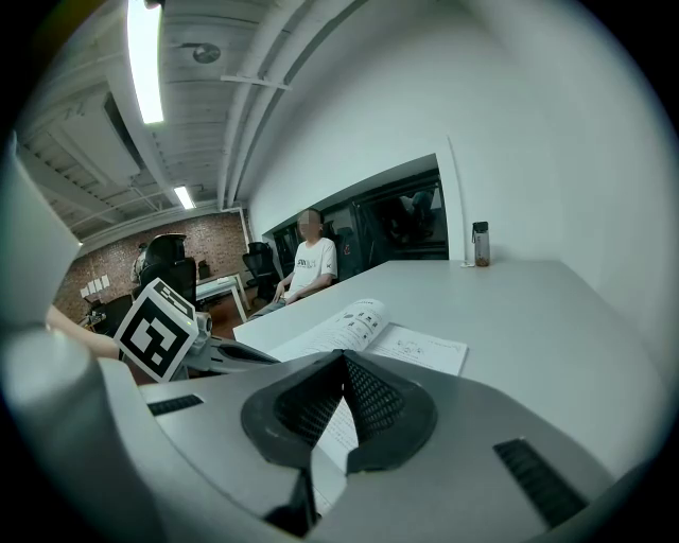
Is the camera closer to the surface at <281, 229> than to the surface at <395, 141>? Reply YES or NO. -> NO.
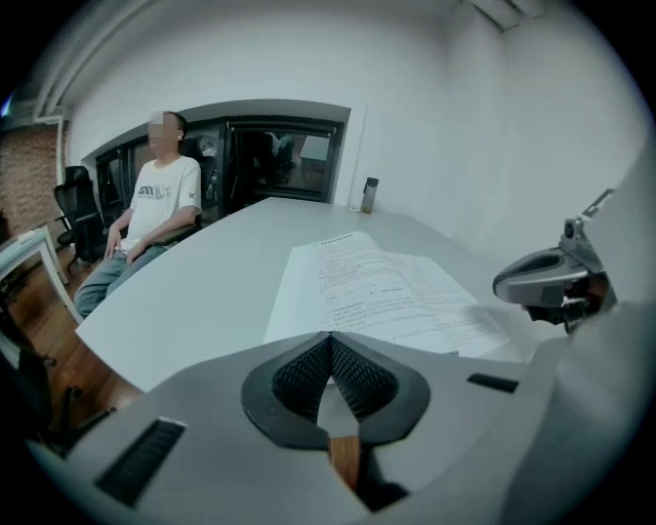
Is the camera closer to the surface at <217, 164> than to the surface at <290, 294>? Reply YES or NO. -> NO.
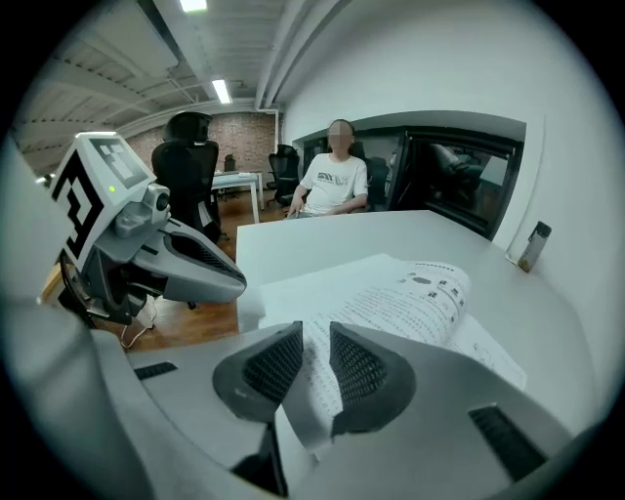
Is the camera closer to the surface at <265, 306> than to the surface at <239, 144>? Reply YES or NO. -> YES.
